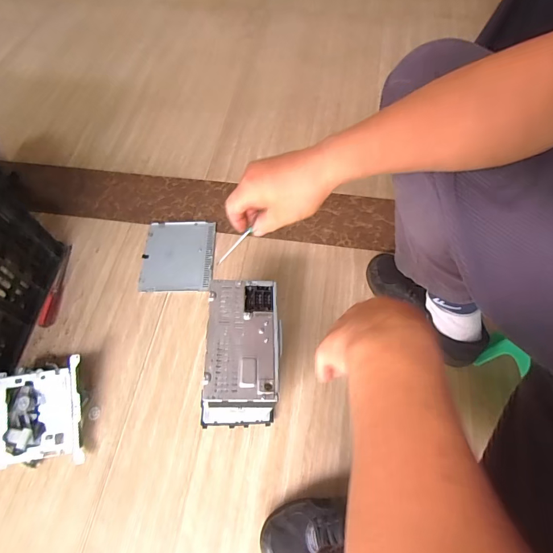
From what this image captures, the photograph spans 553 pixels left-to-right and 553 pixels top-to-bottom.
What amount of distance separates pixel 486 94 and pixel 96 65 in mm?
1325

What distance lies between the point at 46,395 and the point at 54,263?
30.7 cm

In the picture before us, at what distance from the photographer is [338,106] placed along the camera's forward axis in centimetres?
101.3

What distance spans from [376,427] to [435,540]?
0.173 ft

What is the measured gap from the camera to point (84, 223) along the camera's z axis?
88.1 centimetres

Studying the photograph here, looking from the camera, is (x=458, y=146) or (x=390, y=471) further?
(x=458, y=146)

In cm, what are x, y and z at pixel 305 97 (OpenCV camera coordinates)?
(8.4, -51.3, 103.7)

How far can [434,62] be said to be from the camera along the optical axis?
403 mm

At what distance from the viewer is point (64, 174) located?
0.99 meters

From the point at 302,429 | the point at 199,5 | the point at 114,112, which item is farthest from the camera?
the point at 199,5

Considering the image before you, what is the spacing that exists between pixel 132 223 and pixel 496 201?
30.04 inches

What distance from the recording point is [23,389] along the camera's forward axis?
65.3 centimetres

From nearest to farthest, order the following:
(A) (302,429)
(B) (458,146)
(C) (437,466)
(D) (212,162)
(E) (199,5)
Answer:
1. (C) (437,466)
2. (B) (458,146)
3. (A) (302,429)
4. (D) (212,162)
5. (E) (199,5)

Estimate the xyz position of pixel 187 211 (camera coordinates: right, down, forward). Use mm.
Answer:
(-216, -157, 879)

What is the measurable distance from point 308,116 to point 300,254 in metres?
0.45

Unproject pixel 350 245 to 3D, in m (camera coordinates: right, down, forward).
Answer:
(0.166, -0.070, 0.814)

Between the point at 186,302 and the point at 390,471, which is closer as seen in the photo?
the point at 390,471

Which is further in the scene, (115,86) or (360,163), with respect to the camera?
(115,86)

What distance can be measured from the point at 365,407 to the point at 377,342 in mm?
42

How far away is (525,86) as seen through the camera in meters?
0.30

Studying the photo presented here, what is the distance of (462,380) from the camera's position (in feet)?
2.14

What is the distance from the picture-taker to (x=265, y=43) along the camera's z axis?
121.6cm

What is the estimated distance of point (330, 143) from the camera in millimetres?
353
